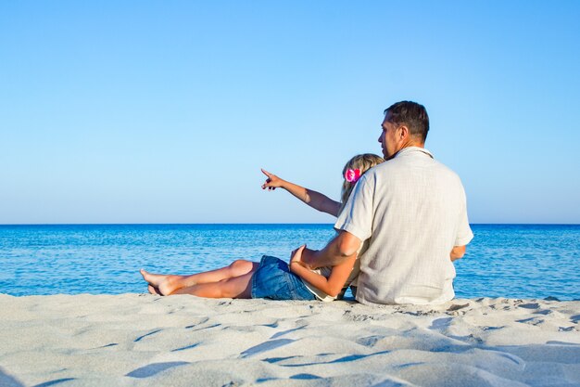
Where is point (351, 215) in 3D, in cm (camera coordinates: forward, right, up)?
(366, 42, -15)

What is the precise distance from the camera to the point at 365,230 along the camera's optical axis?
3.65 m

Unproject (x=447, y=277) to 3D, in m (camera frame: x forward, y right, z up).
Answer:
(3.85, 1.13, -0.60)

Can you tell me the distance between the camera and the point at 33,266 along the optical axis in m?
13.8

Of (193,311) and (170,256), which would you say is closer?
(193,311)

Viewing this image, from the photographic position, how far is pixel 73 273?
12.0m

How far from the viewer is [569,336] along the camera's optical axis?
2.80 m

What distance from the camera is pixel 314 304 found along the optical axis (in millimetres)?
3951

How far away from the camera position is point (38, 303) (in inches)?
162

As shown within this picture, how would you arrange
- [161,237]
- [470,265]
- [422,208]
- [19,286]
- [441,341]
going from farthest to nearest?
[161,237], [470,265], [19,286], [422,208], [441,341]

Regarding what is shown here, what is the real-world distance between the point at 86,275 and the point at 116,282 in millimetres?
1659

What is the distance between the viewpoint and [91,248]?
23953 mm

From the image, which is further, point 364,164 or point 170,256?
point 170,256

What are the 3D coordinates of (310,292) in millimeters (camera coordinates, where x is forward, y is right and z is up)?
(4211, 164, -778)

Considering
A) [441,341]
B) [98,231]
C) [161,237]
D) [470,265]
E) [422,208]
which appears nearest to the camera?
[441,341]

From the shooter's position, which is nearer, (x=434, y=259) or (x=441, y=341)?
(x=441, y=341)

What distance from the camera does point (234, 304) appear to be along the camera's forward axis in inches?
161

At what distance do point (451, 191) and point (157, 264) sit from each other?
12.4 meters

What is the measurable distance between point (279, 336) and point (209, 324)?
1.91ft

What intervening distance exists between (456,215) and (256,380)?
228 cm

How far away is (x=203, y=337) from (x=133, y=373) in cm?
63

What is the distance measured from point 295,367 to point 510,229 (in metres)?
77.7

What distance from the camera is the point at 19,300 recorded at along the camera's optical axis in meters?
4.20
